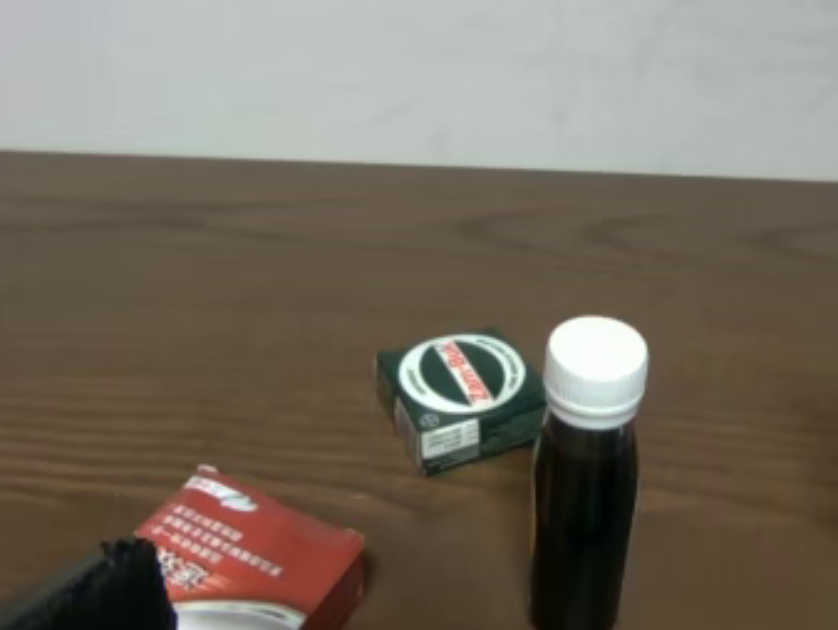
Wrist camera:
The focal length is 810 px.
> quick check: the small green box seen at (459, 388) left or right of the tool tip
left
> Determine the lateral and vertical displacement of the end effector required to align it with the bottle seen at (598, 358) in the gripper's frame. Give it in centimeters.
right: 2.0; down: 4.6
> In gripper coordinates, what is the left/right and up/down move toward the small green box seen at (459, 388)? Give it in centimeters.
left: 3.0; down: 12.0
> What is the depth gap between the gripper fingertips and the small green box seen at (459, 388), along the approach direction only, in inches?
8.8
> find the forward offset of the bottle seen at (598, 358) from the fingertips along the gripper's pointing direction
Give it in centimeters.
12.6
